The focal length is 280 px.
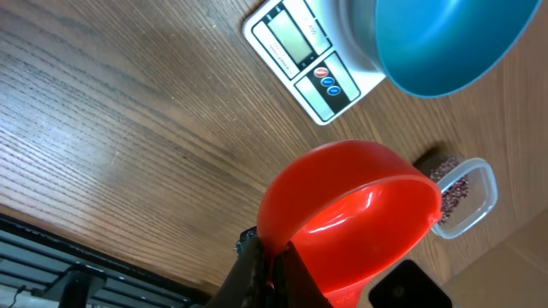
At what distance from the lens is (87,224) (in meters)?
0.316

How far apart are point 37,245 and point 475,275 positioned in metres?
0.981

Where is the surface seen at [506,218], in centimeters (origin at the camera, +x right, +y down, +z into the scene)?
(59.1, 16.3, 70.3)

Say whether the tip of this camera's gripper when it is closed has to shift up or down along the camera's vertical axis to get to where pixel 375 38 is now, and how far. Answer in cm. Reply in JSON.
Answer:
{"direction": "up", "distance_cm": 12.0}

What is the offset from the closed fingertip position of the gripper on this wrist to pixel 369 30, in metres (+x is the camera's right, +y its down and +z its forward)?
(0.073, -0.129, 0.116)

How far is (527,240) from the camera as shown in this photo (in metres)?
0.763

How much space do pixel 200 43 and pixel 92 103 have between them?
115 millimetres

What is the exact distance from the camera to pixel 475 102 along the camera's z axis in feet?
1.430

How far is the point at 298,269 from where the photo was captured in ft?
0.230

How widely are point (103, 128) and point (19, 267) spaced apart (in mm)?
178

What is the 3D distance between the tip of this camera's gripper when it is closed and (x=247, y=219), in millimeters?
309

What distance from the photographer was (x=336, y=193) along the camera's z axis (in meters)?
0.080

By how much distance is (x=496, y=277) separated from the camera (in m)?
0.758

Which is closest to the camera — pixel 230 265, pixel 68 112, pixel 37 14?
pixel 37 14

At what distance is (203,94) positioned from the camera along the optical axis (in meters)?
0.286

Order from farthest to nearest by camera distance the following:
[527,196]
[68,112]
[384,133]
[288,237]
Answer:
[527,196] > [384,133] > [68,112] > [288,237]

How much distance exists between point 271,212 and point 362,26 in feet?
0.649

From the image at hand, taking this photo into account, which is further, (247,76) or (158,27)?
(247,76)

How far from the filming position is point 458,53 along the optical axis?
27.7cm

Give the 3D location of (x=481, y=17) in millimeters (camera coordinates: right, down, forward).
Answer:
(200, -133, 267)

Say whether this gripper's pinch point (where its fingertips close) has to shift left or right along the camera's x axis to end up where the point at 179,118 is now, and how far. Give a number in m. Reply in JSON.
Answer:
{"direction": "left", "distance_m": 0.099}

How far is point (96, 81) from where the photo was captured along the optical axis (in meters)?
0.247

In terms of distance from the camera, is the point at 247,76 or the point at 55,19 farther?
the point at 247,76

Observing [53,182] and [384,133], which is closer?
[53,182]

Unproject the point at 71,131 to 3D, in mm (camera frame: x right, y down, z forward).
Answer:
(-193, -22, 261)

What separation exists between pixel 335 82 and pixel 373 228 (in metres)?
0.224

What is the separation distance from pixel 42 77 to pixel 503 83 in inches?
23.41
